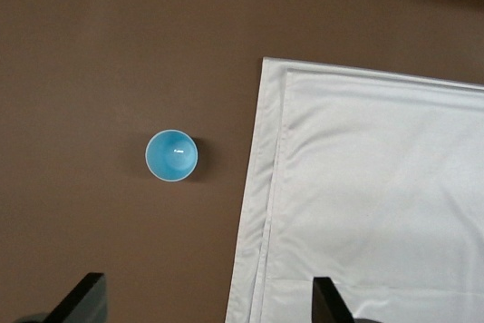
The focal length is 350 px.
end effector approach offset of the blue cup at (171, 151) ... 42.2 centimeters
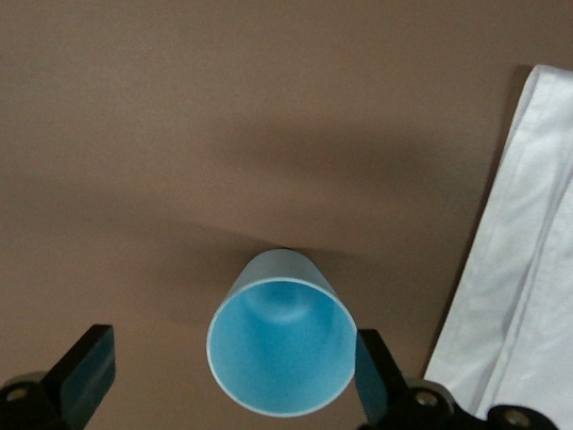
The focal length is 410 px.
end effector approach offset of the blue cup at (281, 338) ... 10.5 centimeters
